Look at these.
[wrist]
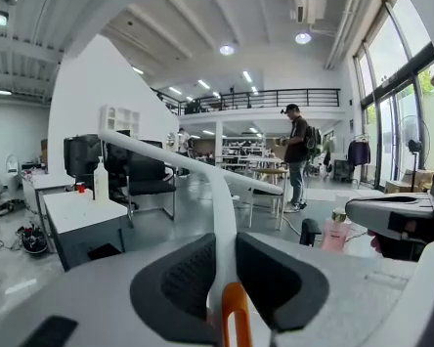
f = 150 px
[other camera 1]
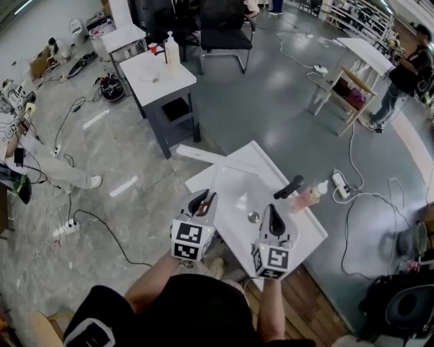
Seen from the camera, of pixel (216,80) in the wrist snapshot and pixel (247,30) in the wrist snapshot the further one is pixel (216,80) in the wrist snapshot.
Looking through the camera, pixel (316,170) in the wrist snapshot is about 5.45 m away.
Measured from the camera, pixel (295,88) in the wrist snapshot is 4.69 m away.
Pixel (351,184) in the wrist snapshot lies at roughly 3.45 m from the camera.
